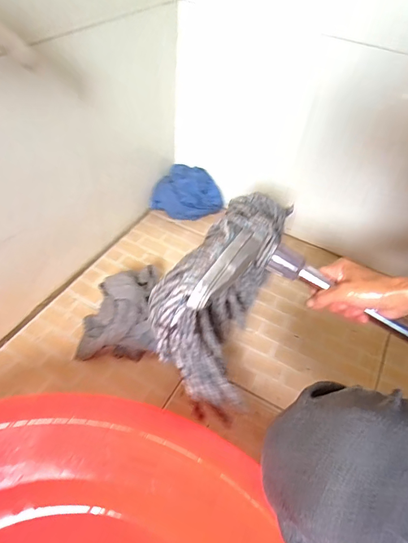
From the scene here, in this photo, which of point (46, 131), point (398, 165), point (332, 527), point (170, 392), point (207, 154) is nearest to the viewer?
point (332, 527)

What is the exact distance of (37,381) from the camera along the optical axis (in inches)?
25.02

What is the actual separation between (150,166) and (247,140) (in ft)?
0.864

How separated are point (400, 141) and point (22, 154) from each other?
0.654 meters

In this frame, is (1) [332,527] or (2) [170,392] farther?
(2) [170,392]

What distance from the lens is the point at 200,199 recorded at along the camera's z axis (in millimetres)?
936

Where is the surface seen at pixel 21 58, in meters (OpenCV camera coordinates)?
(-0.202, -0.236, 0.421)

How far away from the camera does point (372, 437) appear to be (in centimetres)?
23.8

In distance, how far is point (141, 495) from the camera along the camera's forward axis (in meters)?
0.482

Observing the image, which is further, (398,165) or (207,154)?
(207,154)

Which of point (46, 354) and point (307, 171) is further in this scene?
point (307, 171)

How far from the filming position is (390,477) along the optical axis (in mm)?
230

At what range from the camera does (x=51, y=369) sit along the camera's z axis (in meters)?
0.651

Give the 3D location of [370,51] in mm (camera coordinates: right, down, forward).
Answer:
(269, -356, 616)

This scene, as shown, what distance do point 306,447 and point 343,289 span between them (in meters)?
0.260

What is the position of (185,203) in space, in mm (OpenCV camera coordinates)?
(-45, -165, 924)

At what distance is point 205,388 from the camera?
0.502m

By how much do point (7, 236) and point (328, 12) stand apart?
0.613 metres

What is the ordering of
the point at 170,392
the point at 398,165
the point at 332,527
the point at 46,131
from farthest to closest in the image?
the point at 398,165 > the point at 170,392 > the point at 46,131 > the point at 332,527

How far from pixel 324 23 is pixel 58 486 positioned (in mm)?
792

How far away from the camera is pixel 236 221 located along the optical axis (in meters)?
0.474

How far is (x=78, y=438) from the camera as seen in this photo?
43.5 centimetres

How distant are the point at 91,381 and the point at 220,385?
0.252m
